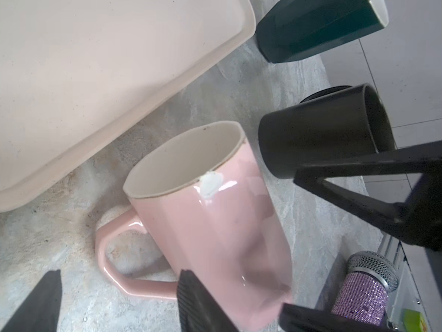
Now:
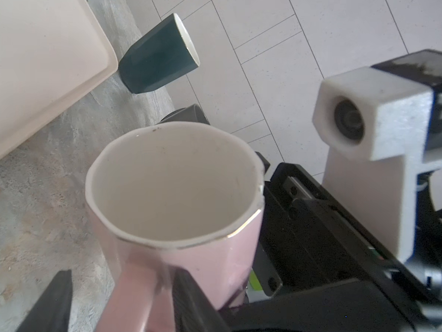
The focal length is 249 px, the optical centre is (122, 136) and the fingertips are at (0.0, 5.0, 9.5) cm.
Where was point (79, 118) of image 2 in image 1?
[200, 94]
